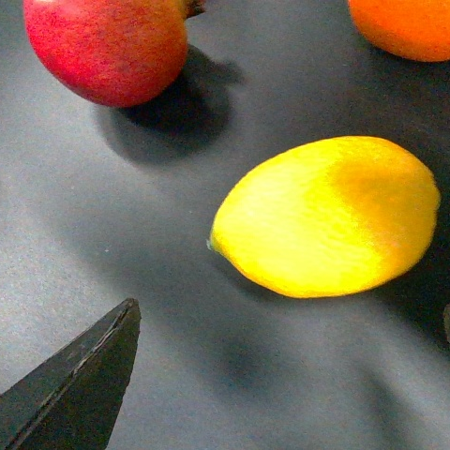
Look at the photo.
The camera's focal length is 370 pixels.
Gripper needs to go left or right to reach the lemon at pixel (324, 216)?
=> I'm going with right.
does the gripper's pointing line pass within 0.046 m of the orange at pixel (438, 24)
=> no
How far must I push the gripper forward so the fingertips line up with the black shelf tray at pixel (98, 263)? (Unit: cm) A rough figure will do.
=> Something like 8 cm.
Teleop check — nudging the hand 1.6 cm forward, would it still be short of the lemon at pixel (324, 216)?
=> yes
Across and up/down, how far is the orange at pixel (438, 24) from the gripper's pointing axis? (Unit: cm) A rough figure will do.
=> Aligning the claw with the orange at pixel (438, 24) in gripper coordinates takes 7 cm to the right and 7 cm up.
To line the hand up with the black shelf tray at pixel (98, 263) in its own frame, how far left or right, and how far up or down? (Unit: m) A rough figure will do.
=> Shift 0.09 m to the left and 0.04 m down.
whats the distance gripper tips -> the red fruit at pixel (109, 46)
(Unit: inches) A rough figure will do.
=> My estimate: 6 in.
